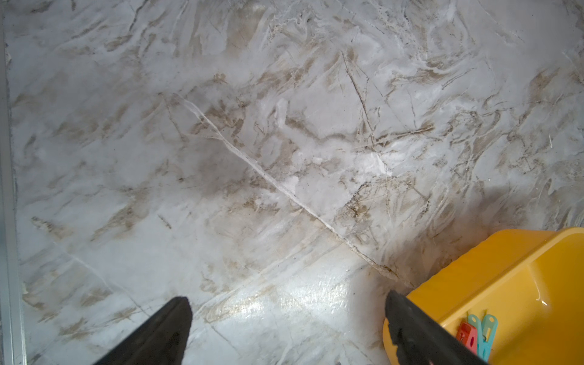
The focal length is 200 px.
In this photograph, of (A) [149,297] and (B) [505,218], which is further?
(B) [505,218]

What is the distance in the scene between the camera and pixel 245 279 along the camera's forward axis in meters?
0.212

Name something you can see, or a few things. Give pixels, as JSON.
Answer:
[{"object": "box", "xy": [505, 284]}]

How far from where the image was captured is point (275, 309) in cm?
21.6

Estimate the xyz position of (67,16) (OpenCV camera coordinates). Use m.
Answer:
(-0.205, -0.151, 0.190)

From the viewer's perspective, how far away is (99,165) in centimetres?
19.3

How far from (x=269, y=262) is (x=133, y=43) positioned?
242 millimetres

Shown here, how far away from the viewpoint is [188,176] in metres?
0.204

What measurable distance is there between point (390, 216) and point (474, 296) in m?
0.096

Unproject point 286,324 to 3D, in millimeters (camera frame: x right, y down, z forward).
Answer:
(-3, 134, 218)

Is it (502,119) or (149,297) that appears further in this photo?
(502,119)

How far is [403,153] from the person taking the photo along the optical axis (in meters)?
0.241

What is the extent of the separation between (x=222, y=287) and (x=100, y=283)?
0.111 m

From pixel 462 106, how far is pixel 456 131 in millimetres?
31

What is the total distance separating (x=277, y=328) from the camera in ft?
0.709

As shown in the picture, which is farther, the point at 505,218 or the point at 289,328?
the point at 505,218

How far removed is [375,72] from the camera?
23.6 cm

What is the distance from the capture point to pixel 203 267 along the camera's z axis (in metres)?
0.206
